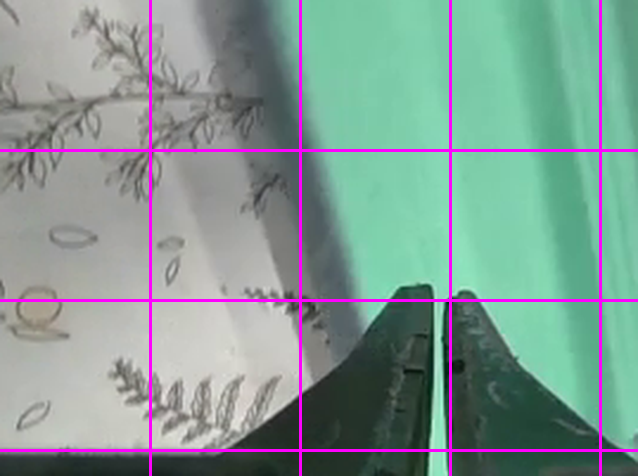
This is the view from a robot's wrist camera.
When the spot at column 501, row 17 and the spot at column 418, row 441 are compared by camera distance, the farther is the spot at column 501, row 17.
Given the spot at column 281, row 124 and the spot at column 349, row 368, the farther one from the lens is the spot at column 281, row 124.
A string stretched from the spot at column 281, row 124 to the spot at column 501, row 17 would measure 5.1 cm.
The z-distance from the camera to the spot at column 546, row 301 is 21.0 cm.
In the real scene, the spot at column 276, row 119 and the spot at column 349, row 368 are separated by 8.7 cm, point to point.
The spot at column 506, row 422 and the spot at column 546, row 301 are 12.6 cm apart.
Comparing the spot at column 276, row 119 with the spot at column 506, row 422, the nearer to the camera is the spot at column 506, row 422.
